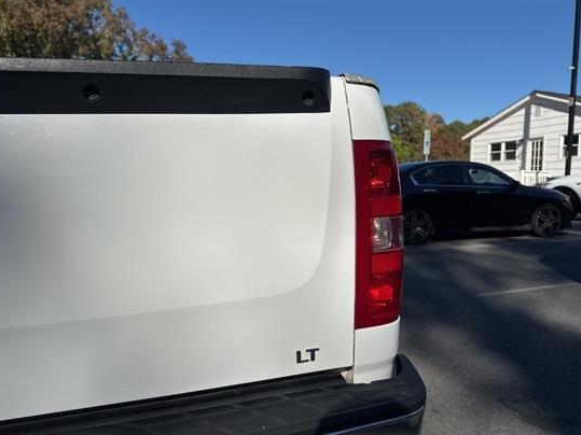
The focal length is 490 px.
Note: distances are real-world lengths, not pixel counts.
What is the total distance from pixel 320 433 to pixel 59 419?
2.50ft

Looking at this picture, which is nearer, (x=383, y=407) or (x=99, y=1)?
(x=383, y=407)

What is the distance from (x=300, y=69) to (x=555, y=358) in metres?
3.26

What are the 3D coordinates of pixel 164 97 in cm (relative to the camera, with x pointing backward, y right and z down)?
(-148, -38, -36)

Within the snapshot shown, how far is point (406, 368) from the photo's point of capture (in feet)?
5.98

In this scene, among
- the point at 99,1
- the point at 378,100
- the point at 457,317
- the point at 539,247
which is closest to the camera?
the point at 378,100

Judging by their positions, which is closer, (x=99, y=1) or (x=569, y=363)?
(x=569, y=363)

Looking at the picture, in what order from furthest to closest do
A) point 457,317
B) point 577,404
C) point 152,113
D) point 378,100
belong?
point 457,317 → point 577,404 → point 378,100 → point 152,113

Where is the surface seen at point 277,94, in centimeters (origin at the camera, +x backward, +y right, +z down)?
(-158, -4, -40)

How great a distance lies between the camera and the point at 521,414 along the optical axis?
2.85 meters

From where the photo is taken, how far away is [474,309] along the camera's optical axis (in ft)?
16.2

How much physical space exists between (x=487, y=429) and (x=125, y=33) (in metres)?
24.8

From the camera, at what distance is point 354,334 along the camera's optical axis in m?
1.68

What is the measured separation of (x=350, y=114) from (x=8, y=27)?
22.0 m

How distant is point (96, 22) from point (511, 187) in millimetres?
20647

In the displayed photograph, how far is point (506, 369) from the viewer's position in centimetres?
346

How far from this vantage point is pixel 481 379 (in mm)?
3329

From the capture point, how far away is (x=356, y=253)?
167 cm

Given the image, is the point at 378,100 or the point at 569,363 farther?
the point at 569,363

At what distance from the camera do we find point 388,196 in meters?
1.73

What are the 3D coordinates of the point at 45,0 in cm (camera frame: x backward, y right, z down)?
(-2057, -1012, -899)

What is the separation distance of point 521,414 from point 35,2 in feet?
75.9

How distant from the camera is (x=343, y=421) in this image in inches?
57.3
